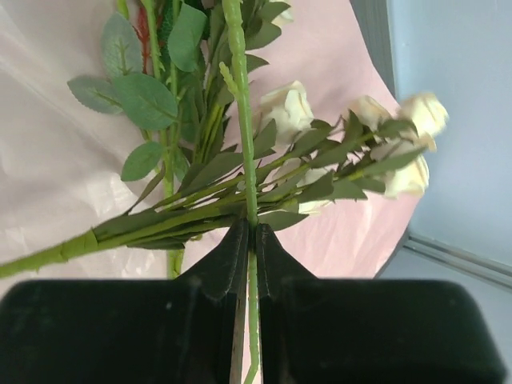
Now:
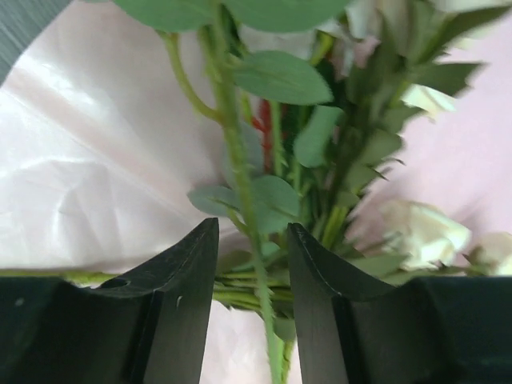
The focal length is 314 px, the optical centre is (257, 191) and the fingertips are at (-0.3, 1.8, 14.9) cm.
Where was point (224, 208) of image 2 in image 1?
[106, 102]
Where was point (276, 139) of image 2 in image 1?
[153, 44]
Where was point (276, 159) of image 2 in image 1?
[154, 64]
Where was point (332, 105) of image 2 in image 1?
[195, 7]
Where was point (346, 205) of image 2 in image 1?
[222, 104]
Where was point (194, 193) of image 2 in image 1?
[75, 83]
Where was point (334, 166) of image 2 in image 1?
[208, 67]
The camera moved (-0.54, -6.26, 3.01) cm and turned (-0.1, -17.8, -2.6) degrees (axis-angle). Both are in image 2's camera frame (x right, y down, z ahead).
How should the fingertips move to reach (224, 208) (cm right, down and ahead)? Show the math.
Same point in image 1: (106, 102)
Lens distortion: small
Without the rotation = (106, 102) rotated by (0.1, 17.8, 2.6) degrees = (217, 105)
Disparity in y = 105 - 208 = -103 px
Pixels from centre = 105 - 191 = -86 px
Depth = (focal length × move down - pixels from centre × move ahead) / disparity = (314 × (-6.26) - (-86) × 3.01) / (-103) = (-1965.64 - (-258.86)) / (-103) = -1706.78 / (-103) = 16.6 cm
Right of the camera = (x - centre x) × depth / focal length = (224 - 257) × 16.6 / 314 = -1.7 cm
Down from the camera = (y - centre y) × depth / focal length = (208 - 191) × 16.6 / 314 = 0.9 cm
Offset = (right, down, depth) - fingertips = (-1.7, 0.9, 16.6) - (-0.3, 1.8, 14.9) = (-1.4, -0.9, 1.7) cm
Between the fingers? no
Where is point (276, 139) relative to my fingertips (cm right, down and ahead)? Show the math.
Same point in image 1: (153, 44)
Lens distortion: small
Without the rotation = (153, 44) rotated by (0.1, 17.8, 2.6) degrees = (260, 48)
Disparity in y = 48 - 139 = -91 px
Pixels from centre = 48 - 191 = -143 px
Depth = (focal length × move down - pixels from centre × move ahead) / disparity = (314 × (-6.26) - (-143) × 3.01) / (-91) = (-1965.64 - (-430.43)) / (-91) = -1535.21 / (-91) = 16.9 cm
Right of the camera = (x - centre x) × depth / focal length = (276 - 257) × 16.9 / 314 = 1.0 cm
Down from the camera = (y - centre y) × depth / focal length = (139 - 191) × 16.9 / 314 = -2.8 cm
Offset = (right, down, depth) - fingertips = (1.0, -2.8, 16.9) - (-0.3, 1.8, 14.9) = (1.3, -4.6, 2.0) cm
Between the fingers? no
